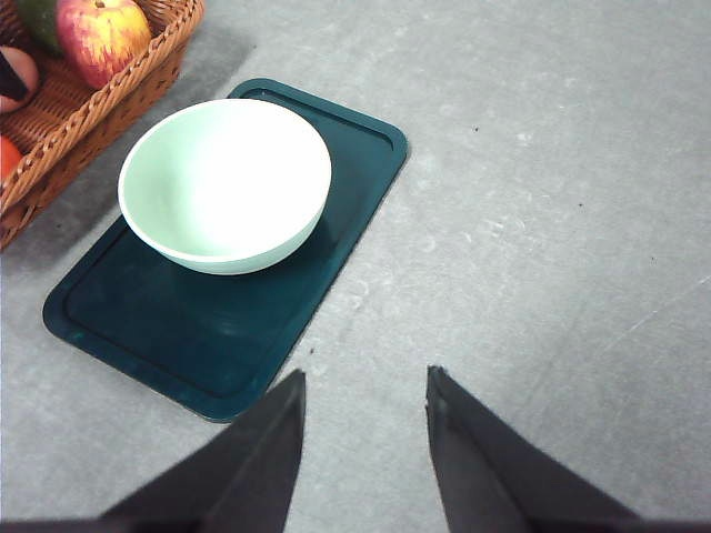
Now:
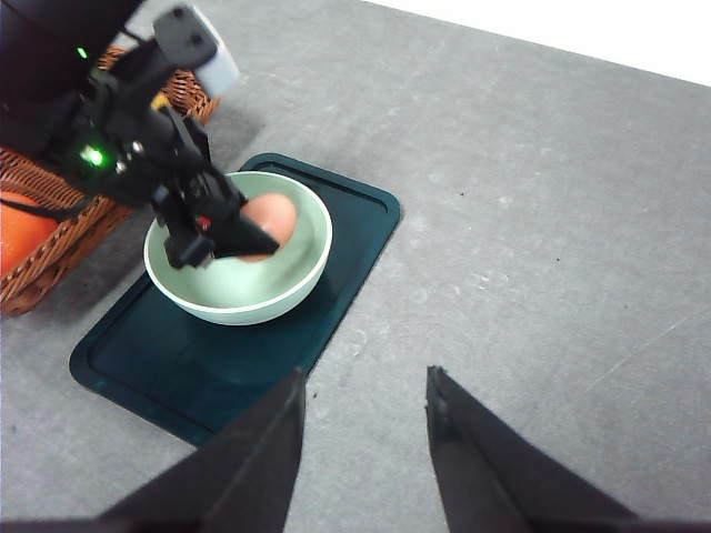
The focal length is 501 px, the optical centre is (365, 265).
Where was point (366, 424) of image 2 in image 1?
[366, 383]
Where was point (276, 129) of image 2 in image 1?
[268, 50]
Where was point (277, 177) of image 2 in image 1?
[267, 105]
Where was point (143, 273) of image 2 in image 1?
[121, 214]
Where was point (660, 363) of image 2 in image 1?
[687, 320]
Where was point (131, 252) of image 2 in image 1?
[108, 190]
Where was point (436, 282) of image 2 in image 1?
[445, 229]
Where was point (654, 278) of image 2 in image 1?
[685, 226]
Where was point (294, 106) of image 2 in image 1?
[289, 24]
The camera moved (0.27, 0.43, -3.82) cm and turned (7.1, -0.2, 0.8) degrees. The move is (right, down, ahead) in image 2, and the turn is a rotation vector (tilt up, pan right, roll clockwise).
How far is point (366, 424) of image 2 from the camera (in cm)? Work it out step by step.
In image 1: (366, 383)
Lens distortion: small
Corrected for the turn = (366, 383) rotated by (-7.1, 0.2, -0.8) degrees = (370, 451)
Parallax in y = 451 - 424 = 27 px
Pixels from centre = 451 - 265 = 186 px
Depth = (focal length * move down - pixels from centre * move ahead) / parallax = (501 * 0.43 - 186 * (-3.82)) / 27 = (215.43 - (-710.52)) / 27 = 925.95 / 27 = 34.3 cm
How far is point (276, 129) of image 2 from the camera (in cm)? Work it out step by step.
In image 1: (268, 50)
Lens distortion: small
Corrected for the turn = (268, 50) rotated by (-7.1, 0.2, -0.8) degrees = (272, 122)
Parallax in y = 122 - 129 = -7 px, too small to triangulate
Depth: about 53.3 cm
